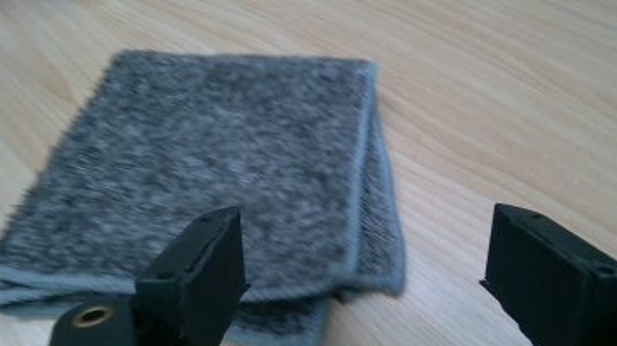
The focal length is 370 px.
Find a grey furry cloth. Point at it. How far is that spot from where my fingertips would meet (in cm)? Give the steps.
Where the fingertips would meet: pixel (364, 222), depth ≈ 11.2 cm
Grey furry cloth: pixel (204, 133), depth ≈ 18.3 cm
Forward = object depth - fingertip depth = 18.3 - 11.2 = 7.1 cm
Right of the fingertips ≈ -7.5 cm
Down from the fingertips ≈ -4.1 cm
Straight-line distance = √(forward² + right² + down²) = √(7.1² + (-7.5)² + (-4.1)²) = 11.1 cm
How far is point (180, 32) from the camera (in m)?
0.255
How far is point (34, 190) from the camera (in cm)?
15.7
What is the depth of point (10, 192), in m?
0.173
